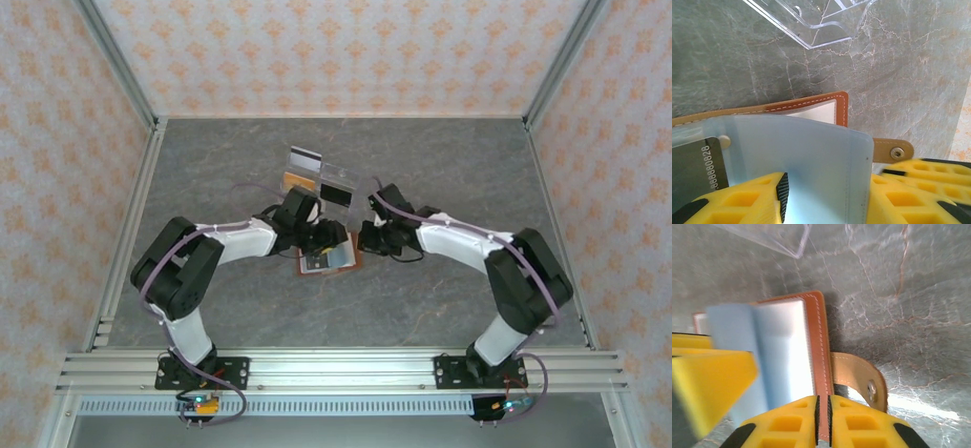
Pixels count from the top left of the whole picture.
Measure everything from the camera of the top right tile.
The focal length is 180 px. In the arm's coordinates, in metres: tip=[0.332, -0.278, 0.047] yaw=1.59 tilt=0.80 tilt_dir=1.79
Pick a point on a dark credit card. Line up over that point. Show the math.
Dark credit card: pixel (697, 165)
Spot straight below the gripper: (821, 180)
Error right in the image ≈ -0.046 m
Error up in the image ≈ 0.018 m
Image right, in the arm's axes = (cos(yaw), sin(yaw)) = (cos(1.59), sin(1.59)) = (-0.019, 1.000)
Image up, in the arm's axes = (-sin(yaw), cos(yaw)) = (-1.000, -0.019)
Move = error right × image right + error up × image up = -0.046 × (-0.019, 1.000) + 0.018 × (-1.000, -0.019) = (-0.017, -0.046) m
New position = tip + move = (0.332, -0.278) + (-0.017, -0.046) = (0.315, -0.324) m
Length of the move = √((-0.017)² + (-0.046)²) = 0.049 m
Lined up before the move (within 0.02 m)? 0.049 ≥ 0.02, so no
